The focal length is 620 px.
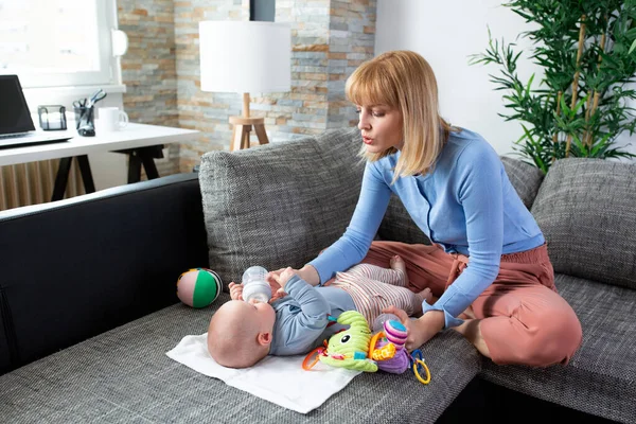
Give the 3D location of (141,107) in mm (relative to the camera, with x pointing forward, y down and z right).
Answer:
(3953, -664, -1123)

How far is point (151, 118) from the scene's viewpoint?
4035 mm

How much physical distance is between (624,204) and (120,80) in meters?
2.91

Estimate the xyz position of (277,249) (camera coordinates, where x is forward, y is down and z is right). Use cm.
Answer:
(184, 11, -12)

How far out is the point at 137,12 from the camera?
12.6 ft

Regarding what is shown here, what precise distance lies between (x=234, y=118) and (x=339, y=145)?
113 cm

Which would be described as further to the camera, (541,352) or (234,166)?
(234,166)

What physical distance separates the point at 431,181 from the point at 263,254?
0.54 meters

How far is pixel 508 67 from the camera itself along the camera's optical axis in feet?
9.80

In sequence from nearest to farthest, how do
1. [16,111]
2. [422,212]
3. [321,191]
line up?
[422,212] → [321,191] → [16,111]

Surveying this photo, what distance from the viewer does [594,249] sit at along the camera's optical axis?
6.58ft

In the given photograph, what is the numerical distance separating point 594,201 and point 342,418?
4.21ft

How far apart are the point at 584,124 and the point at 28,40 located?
2858 mm

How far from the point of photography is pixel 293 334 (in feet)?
4.62

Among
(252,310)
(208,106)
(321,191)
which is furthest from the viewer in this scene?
(208,106)

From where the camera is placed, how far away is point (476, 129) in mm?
3402

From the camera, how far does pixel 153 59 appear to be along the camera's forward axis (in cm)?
398

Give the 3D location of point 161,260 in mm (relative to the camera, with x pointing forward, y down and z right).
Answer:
(1785, 139, -449)

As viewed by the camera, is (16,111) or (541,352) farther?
(16,111)

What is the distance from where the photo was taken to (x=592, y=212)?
2041mm

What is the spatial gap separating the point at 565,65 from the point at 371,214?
1574 mm

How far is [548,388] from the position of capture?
1.56m

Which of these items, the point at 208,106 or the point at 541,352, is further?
the point at 208,106
